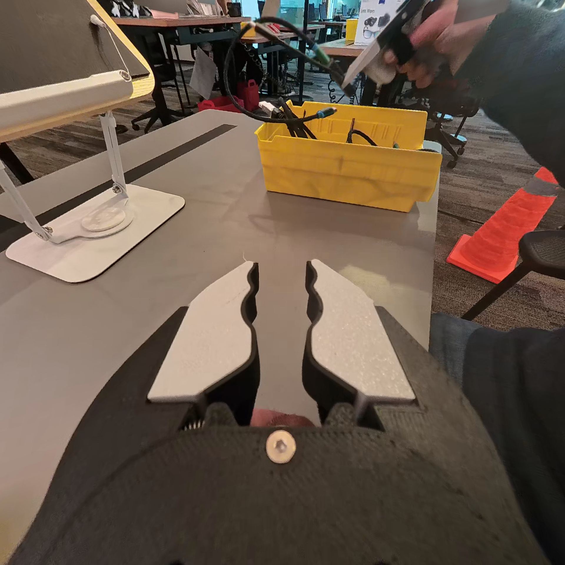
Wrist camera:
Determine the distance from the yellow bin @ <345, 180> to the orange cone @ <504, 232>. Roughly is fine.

119 cm

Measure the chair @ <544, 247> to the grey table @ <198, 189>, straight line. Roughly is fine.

52 cm

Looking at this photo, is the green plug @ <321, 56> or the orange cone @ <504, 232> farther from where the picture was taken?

The orange cone

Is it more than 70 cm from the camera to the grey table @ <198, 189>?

No

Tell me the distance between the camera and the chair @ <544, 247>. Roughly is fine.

26 cm

